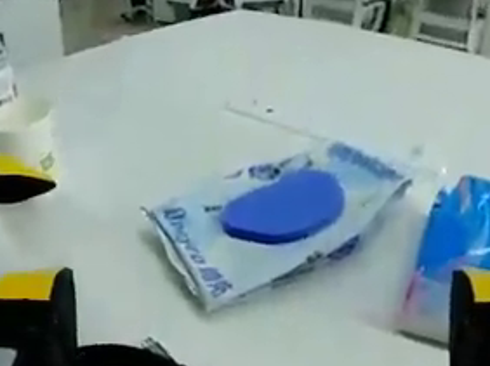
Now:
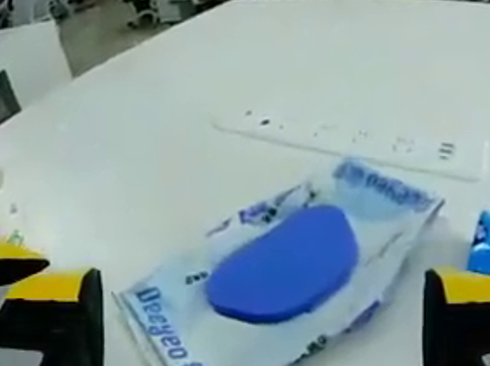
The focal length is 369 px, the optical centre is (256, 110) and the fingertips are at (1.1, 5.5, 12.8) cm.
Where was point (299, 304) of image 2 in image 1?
[298, 230]
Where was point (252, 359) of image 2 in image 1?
[259, 267]
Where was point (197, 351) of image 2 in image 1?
[213, 259]
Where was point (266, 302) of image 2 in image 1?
[272, 227]
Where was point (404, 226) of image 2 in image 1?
[381, 191]
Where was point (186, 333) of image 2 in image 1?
[205, 246]
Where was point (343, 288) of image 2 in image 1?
[332, 225]
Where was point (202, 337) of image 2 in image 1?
[217, 250]
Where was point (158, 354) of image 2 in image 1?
[182, 258]
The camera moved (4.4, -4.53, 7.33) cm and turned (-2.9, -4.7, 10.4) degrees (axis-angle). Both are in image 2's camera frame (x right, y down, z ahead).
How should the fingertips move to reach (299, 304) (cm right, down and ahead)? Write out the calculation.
In image 1: (298, 230)
Lens distortion: too large to triangulate
Estimated depth ≈ 19.4 cm
Right of the camera ≈ 2.5 cm
Down from the camera ≈ 11.4 cm
From the fingertips = (right, down, depth) - fingertips = (2.5, 11.4, 19.4) - (1.1, 5.5, 12.8) = (1.4, 5.9, 6.6) cm
Between the fingers? no
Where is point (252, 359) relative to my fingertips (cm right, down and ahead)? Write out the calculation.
In image 1: (259, 267)
Lens distortion: too large to triangulate
Estimated depth ≈ 16.9 cm
Right of the camera ≈ -0.2 cm
Down from the camera ≈ 13.7 cm
From the fingertips = (right, down, depth) - fingertips = (-0.2, 13.7, 16.9) - (1.1, 5.5, 12.8) = (-1.3, 8.2, 4.1) cm
Between the fingers? no
